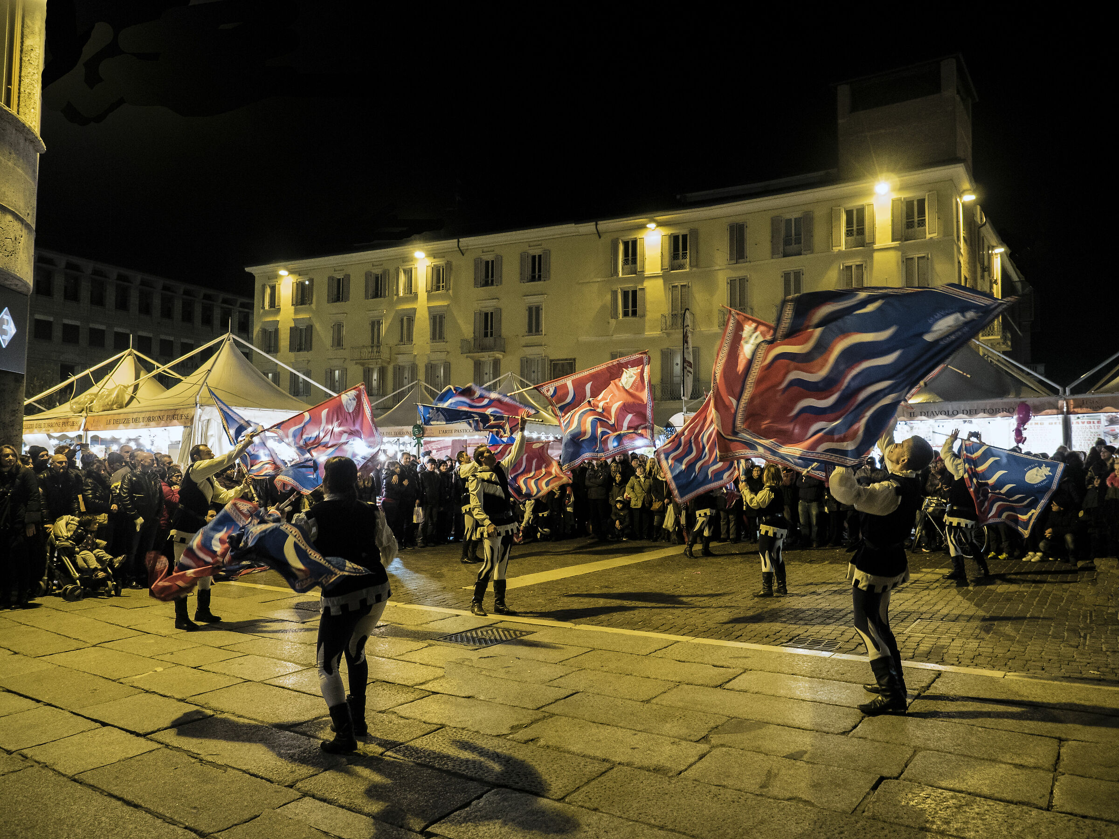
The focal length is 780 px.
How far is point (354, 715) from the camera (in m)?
4.510
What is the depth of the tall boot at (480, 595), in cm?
833.9
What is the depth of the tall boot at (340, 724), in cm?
431.4
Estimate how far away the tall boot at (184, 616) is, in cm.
735.0
